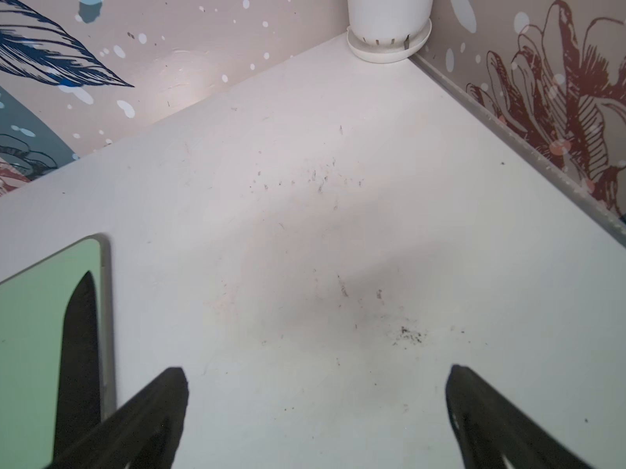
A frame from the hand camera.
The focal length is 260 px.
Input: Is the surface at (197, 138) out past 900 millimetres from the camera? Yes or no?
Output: no
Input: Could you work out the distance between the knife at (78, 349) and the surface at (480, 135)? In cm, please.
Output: ~48.0 centimetres
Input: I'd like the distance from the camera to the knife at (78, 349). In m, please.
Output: I'd estimate 0.264 metres.
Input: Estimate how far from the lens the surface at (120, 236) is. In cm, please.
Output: I'd say 32.7 centimetres.
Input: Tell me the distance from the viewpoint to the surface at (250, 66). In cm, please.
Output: About 45.5 centimetres from the camera.
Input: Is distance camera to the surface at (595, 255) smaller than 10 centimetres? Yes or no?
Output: no
